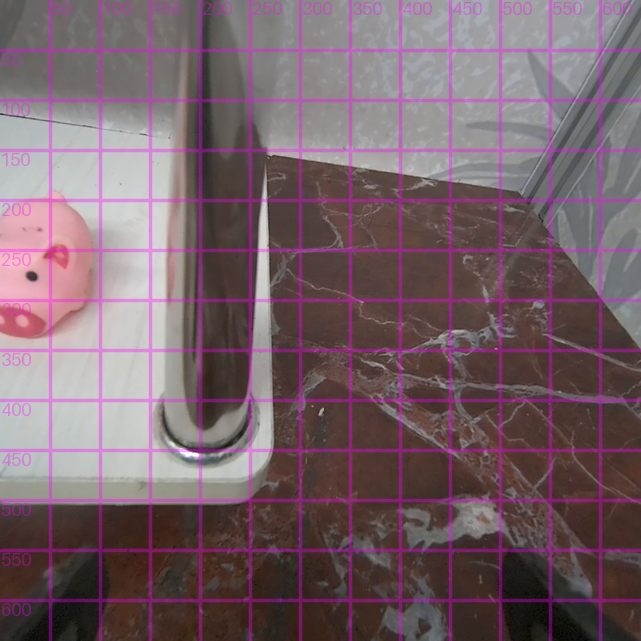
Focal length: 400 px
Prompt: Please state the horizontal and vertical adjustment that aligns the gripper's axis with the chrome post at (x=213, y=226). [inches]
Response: 0.5 inches to the left, then 2.9 inches up.

